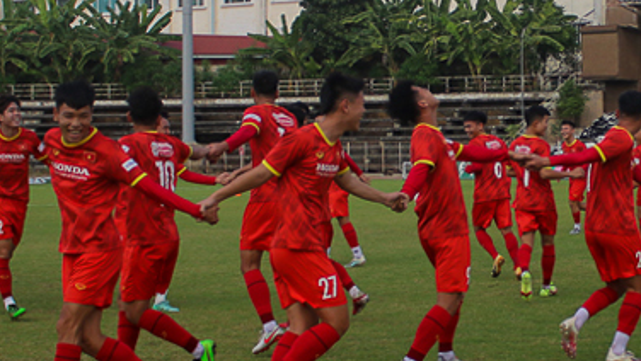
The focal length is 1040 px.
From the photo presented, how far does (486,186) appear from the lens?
12147 millimetres

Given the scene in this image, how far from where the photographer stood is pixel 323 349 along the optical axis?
6.40 m

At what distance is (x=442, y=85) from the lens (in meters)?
51.6

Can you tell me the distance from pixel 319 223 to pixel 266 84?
10.3 feet

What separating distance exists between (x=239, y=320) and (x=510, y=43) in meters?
41.1

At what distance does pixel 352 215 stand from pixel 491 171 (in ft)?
40.4

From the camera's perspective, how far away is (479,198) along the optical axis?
40.2ft

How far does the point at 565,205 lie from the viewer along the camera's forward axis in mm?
25990

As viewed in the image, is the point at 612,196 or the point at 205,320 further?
the point at 205,320

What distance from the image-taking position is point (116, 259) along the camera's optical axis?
660 cm

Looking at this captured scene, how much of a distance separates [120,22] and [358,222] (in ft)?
126

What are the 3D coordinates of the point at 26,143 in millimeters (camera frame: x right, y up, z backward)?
(-2895, 367, -10568)

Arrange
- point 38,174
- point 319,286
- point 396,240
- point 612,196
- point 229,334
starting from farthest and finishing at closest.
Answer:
point 38,174, point 396,240, point 229,334, point 612,196, point 319,286

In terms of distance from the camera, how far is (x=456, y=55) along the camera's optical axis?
2013 inches

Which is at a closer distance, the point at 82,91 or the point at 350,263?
the point at 82,91

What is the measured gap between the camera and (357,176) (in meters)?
7.47

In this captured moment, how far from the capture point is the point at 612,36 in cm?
4377

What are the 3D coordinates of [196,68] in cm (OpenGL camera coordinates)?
(-678, 618, -5808)

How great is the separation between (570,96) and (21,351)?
40.1 m

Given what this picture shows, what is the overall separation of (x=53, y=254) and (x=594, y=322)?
32.1 feet

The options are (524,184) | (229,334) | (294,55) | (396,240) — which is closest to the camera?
(229,334)

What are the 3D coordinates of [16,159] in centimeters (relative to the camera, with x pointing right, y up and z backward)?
(-299, 22, -1057)

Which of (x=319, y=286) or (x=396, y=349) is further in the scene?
(x=396, y=349)
